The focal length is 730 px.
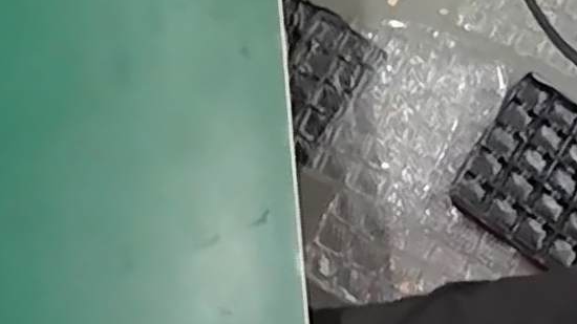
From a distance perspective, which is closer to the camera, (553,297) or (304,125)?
(553,297)

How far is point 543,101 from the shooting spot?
1.134 m

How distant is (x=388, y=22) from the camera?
1177mm

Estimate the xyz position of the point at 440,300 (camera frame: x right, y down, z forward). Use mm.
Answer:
(113, 103, 536)

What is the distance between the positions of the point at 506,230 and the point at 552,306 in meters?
0.582

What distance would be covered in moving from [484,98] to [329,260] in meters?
0.356

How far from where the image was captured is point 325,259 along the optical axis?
1.105m

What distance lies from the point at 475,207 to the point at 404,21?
32.8 cm

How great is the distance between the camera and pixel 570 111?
1.125 metres

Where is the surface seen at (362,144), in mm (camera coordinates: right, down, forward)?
(116, -28, 1122)

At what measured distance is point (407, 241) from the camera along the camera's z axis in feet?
3.629

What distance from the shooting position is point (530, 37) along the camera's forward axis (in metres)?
1.159

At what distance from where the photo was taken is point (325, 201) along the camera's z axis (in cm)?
111.2

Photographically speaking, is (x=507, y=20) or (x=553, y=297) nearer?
(x=553, y=297)

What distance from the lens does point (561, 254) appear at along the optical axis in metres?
1.068

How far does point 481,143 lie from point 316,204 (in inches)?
10.85

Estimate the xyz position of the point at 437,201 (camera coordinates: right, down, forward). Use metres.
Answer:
(0.232, 0.062, 1.110)

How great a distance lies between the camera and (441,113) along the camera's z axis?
1.136m

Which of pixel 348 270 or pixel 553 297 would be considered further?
pixel 348 270

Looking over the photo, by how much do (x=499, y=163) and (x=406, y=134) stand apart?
0.151 meters

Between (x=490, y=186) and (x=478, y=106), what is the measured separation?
0.132 meters

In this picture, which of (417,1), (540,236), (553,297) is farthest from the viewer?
(417,1)

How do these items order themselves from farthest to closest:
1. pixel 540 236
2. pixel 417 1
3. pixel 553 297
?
1. pixel 417 1
2. pixel 540 236
3. pixel 553 297
